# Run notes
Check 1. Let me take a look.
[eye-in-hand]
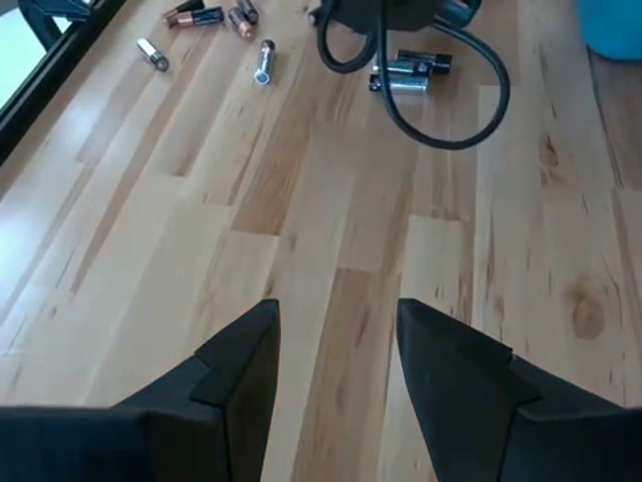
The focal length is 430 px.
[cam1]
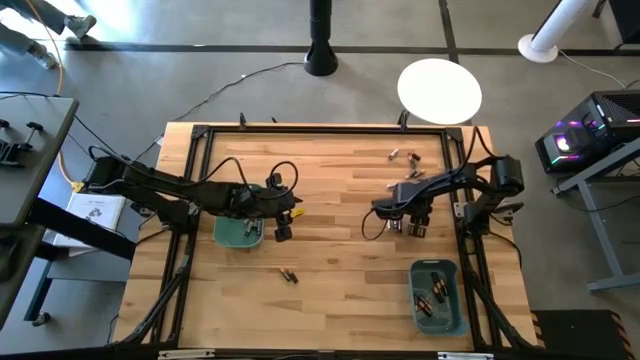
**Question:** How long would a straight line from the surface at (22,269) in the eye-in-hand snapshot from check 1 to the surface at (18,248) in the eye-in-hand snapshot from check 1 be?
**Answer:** The vector from the surface at (22,269) in the eye-in-hand snapshot from check 1 to the surface at (18,248) in the eye-in-hand snapshot from check 1 has a length of 2.3 cm.

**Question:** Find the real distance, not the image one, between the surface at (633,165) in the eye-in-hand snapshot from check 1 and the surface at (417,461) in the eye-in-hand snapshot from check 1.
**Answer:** Going straight from the surface at (633,165) in the eye-in-hand snapshot from check 1 to the surface at (417,461) in the eye-in-hand snapshot from check 1 covers 25.5 cm.

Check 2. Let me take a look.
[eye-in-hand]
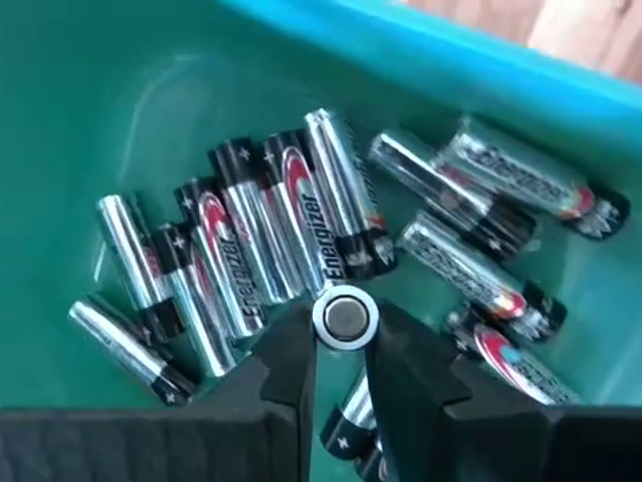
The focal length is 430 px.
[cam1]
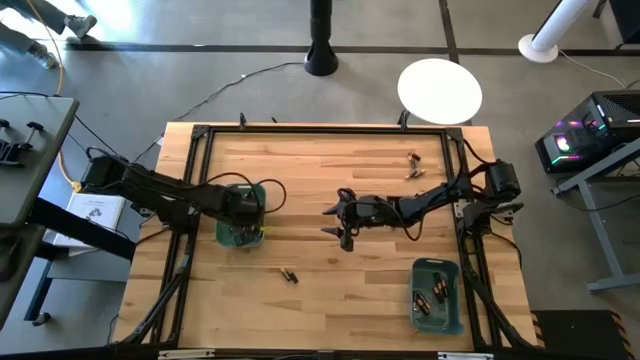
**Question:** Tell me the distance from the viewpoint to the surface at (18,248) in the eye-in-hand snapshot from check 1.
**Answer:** Looking through the camera, the surface at (18,248) in the eye-in-hand snapshot from check 1 is about 32.7 cm away.

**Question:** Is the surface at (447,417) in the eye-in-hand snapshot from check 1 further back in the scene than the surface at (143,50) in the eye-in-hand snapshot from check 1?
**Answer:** no

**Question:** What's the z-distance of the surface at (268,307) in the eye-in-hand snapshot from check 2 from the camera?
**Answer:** From the lens, the surface at (268,307) in the eye-in-hand snapshot from check 2 is about 13.0 cm away.

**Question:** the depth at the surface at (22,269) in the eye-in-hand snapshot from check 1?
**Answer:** Relative to the camera, the surface at (22,269) in the eye-in-hand snapshot from check 1 sits at a depth of 31.5 cm.

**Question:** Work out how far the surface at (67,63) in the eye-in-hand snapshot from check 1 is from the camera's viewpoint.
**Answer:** From where the picture was taken, the surface at (67,63) in the eye-in-hand snapshot from check 1 is about 44.5 cm away.

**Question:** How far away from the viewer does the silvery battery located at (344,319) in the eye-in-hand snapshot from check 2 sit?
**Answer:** The distance between the lens and the silvery battery located at (344,319) in the eye-in-hand snapshot from check 2 is 9.1 cm.

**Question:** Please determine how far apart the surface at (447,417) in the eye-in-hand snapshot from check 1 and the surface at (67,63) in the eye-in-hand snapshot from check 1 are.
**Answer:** The surface at (447,417) in the eye-in-hand snapshot from check 1 and the surface at (67,63) in the eye-in-hand snapshot from check 1 sit about 51.5 cm from each other.

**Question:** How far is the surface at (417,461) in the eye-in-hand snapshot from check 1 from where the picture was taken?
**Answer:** Along the camera's viewing axis, the surface at (417,461) in the eye-in-hand snapshot from check 1 is 22.6 cm out.

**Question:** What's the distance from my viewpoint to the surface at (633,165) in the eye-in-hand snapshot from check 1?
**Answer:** The surface at (633,165) in the eye-in-hand snapshot from check 1 sits 31.3 cm from the camera.

